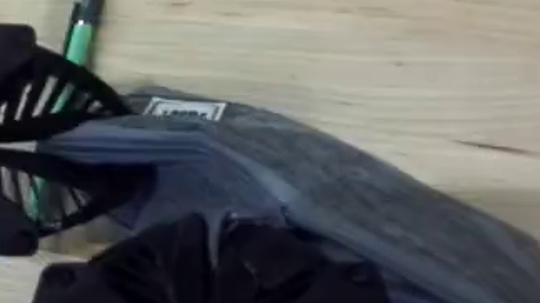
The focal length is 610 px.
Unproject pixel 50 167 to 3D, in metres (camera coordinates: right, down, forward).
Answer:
(-0.087, 0.006, 0.233)

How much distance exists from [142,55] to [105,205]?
0.12 m

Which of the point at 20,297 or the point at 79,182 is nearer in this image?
the point at 79,182

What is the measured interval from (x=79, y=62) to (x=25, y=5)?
0.192ft

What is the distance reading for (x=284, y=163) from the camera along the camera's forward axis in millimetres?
219

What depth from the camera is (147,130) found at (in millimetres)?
229

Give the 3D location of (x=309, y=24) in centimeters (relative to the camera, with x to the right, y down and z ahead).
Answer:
(1.9, -6.5, 31.7)

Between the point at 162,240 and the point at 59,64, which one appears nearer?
the point at 162,240

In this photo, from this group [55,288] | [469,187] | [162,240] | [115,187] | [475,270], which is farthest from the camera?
[469,187]

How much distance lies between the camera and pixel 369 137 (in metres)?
0.30

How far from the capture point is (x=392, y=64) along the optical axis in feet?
1.00

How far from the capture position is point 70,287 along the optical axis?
0.14 meters

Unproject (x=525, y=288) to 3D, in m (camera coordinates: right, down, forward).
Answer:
(0.090, 0.049, 0.226)

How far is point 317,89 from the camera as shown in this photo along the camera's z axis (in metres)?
0.31

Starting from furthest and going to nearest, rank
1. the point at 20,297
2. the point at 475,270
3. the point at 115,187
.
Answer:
the point at 20,297, the point at 115,187, the point at 475,270

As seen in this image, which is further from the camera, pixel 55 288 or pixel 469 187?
pixel 469 187

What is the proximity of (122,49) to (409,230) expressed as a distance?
0.639 ft

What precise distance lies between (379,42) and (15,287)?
0.23 m

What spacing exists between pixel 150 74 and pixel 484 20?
168 millimetres

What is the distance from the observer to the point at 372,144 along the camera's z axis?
0.984ft

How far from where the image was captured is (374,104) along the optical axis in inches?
11.97

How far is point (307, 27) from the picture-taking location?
31.7 cm

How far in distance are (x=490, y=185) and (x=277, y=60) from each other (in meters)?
0.12
